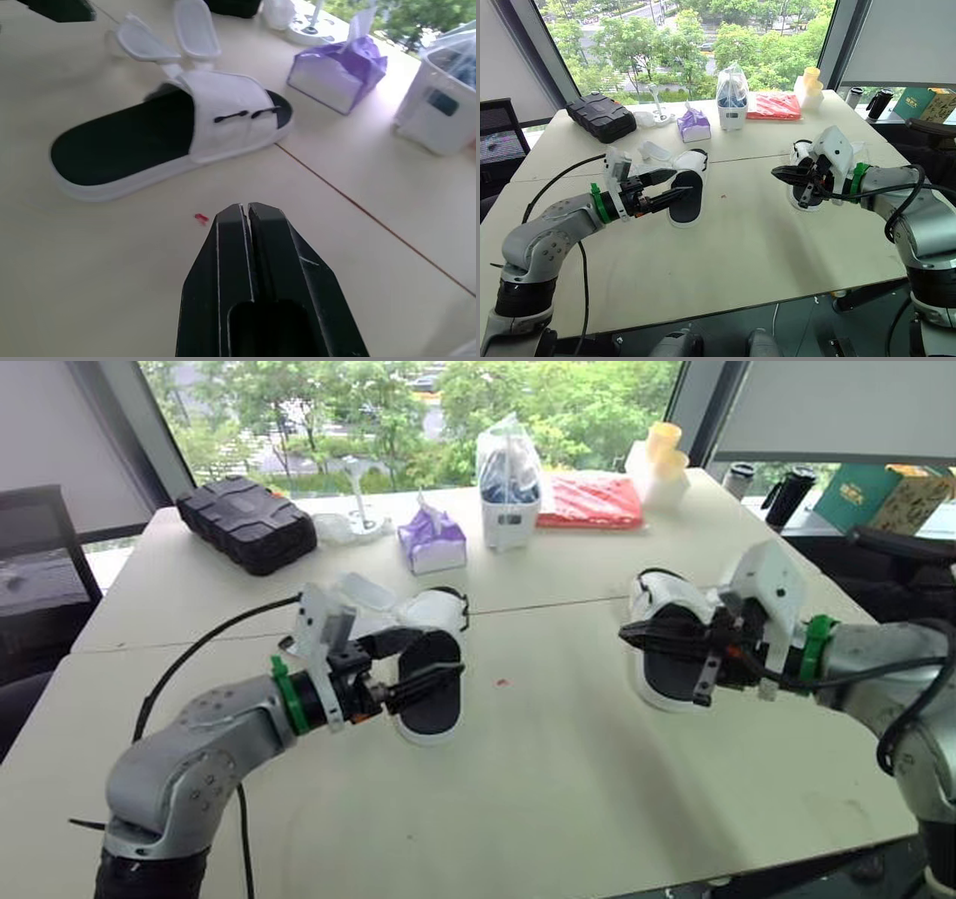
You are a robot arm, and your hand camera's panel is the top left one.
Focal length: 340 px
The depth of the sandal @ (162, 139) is 30.3 cm.
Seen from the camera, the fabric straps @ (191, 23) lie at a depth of 36.9 cm.
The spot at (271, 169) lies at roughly 34.1 cm from the camera.
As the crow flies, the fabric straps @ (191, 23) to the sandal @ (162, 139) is 14.9 cm.
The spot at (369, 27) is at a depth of 42.1 cm.
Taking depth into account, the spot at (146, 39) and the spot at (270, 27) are 28.2 cm apart.
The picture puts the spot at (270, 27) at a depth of 56.3 cm.
